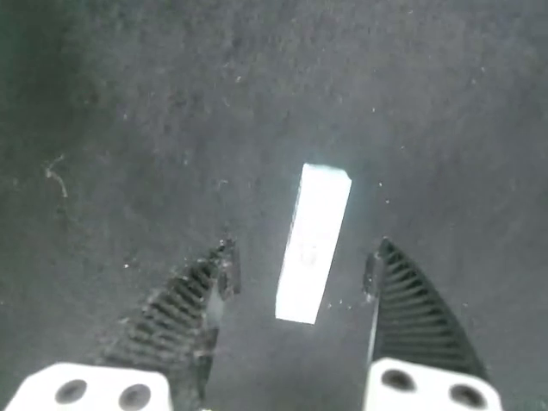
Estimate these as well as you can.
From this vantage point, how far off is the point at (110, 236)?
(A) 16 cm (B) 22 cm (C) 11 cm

A

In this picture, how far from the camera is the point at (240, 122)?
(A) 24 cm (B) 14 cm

B

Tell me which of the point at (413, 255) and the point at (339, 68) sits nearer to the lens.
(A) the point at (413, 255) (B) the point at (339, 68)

B

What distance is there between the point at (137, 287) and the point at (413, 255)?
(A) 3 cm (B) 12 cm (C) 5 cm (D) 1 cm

B

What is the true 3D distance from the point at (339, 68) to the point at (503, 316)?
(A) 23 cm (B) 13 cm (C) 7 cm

B

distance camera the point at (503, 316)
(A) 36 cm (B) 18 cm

B

